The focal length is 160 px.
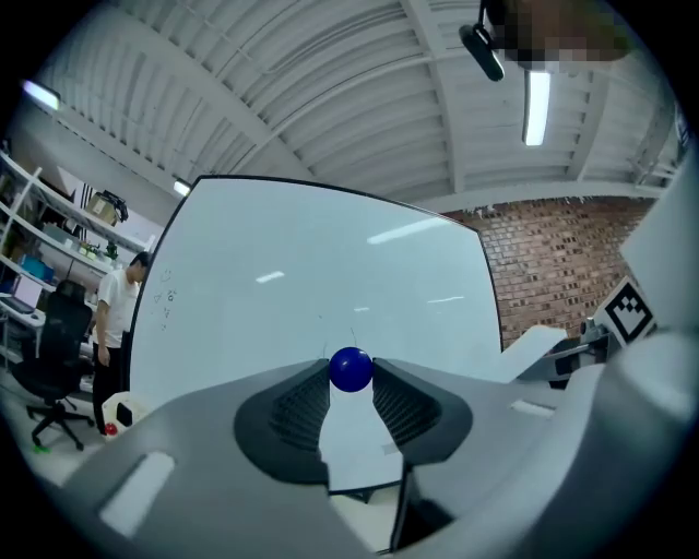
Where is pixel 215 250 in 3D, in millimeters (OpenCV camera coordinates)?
(-343, -70, 352)

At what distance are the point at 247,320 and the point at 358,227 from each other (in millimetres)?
379

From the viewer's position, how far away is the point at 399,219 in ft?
1.713

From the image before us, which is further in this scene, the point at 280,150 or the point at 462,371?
the point at 280,150

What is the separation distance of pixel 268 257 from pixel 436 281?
48.2 cm

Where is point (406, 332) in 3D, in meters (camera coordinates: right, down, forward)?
(0.147, 0.140, 0.398)

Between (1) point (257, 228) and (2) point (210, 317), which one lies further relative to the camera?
(1) point (257, 228)

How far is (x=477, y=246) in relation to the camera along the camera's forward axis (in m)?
0.603

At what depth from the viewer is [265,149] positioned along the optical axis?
4.235 ft

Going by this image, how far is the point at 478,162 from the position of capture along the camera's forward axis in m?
1.236

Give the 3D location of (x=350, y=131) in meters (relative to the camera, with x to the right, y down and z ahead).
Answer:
(0.006, -1.354, 1.224)

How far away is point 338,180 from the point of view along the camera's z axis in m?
1.782

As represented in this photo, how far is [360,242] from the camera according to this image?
453 millimetres

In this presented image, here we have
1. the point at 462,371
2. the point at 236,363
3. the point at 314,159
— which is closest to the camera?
the point at 236,363

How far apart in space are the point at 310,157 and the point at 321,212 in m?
1.541

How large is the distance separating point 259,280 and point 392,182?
192.6 cm

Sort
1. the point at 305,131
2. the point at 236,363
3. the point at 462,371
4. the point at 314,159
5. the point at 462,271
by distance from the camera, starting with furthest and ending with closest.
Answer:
the point at 314,159, the point at 305,131, the point at 462,271, the point at 462,371, the point at 236,363

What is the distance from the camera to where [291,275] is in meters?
0.378

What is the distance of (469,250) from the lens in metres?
0.573

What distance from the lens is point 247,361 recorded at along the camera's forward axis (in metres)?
0.294

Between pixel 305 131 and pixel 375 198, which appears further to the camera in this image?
pixel 305 131

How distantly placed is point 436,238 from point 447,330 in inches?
12.42

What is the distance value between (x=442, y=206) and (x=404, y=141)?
30.58 inches
